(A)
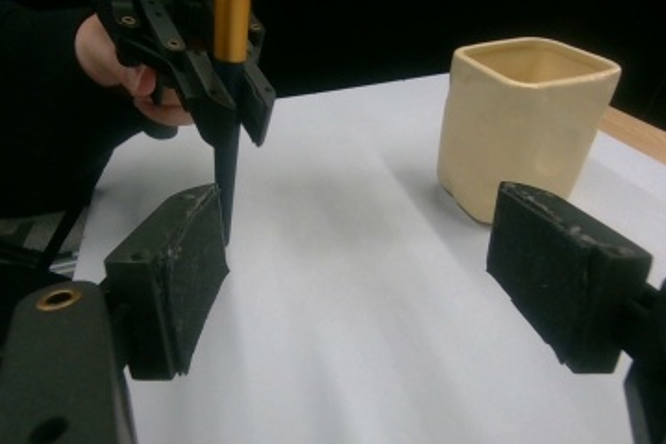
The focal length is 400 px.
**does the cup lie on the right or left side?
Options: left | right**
right

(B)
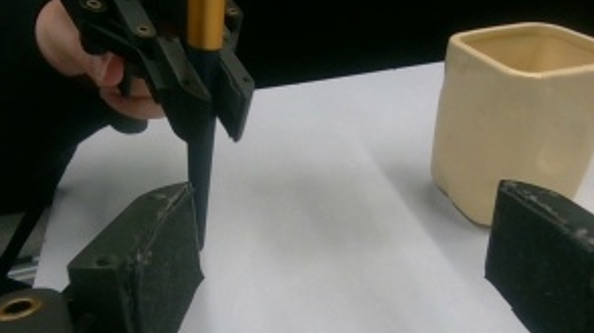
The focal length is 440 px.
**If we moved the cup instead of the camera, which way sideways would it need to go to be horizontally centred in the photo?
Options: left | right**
left

